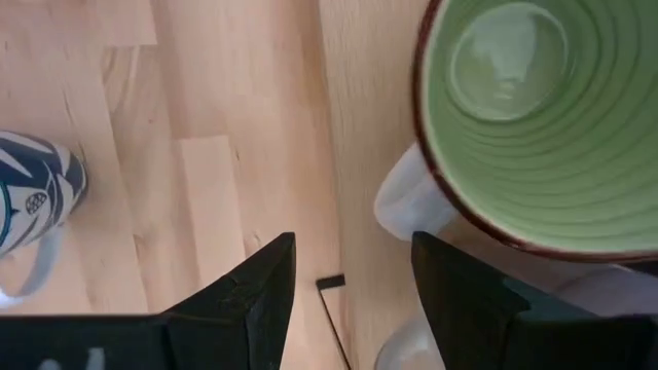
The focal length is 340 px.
Gripper needs to go left or right to reach the mug seen at x=42, y=170?

left

Does the handle seen at x=51, y=241 lie left or right of the jaws?

left

How far does the hand have to reach forward to get level with the mug seen at x=42, y=170 (millimeters)? A rough figure will do.

103 mm

